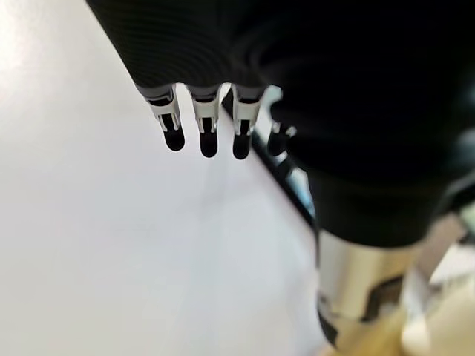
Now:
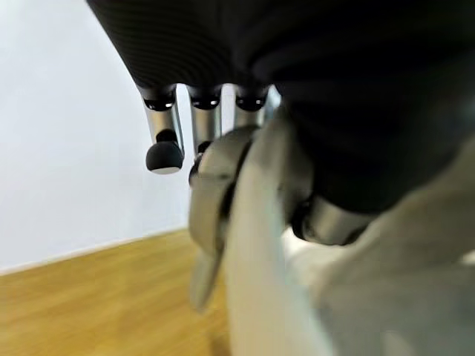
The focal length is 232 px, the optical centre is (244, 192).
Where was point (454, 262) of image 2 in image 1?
out of view
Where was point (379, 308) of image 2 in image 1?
out of view
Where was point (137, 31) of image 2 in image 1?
on the gripper
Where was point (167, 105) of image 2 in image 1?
on the gripper
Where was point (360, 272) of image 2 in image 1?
out of view
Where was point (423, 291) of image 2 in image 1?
out of view
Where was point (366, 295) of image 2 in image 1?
out of view
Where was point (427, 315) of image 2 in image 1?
out of view
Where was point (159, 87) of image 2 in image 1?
on the gripper
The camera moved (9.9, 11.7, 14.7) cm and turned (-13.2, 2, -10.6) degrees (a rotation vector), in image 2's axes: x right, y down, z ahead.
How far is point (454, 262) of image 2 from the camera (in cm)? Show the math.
Match in image 1: out of view, so can't triangulate
Depth ≈ 14.0 cm
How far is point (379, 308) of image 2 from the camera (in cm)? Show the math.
Match in image 1: out of view, so can't triangulate
Depth ≈ 13.0 cm
